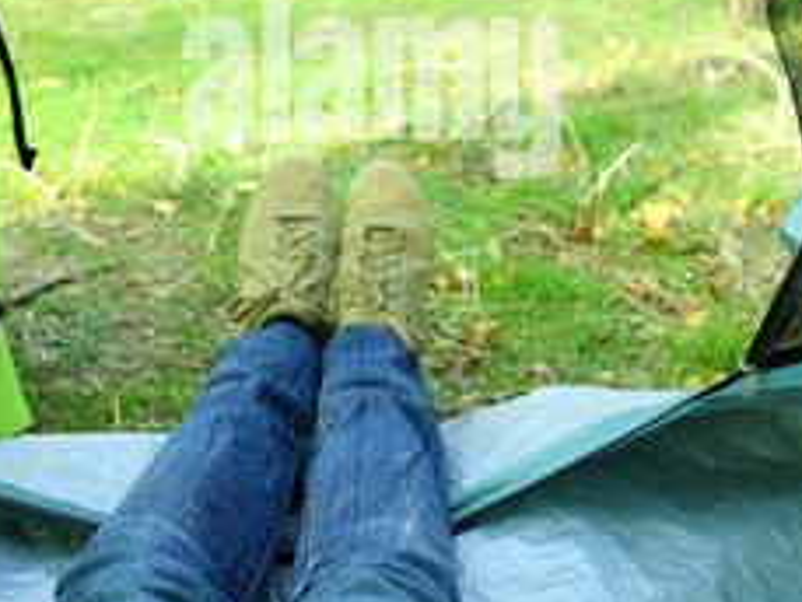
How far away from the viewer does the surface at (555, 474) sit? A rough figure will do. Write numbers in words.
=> one hundred eighty-one centimetres
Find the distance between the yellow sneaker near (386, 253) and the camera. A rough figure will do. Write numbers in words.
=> two hundred four centimetres
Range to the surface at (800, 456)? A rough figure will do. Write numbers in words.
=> one hundred eighty-four centimetres
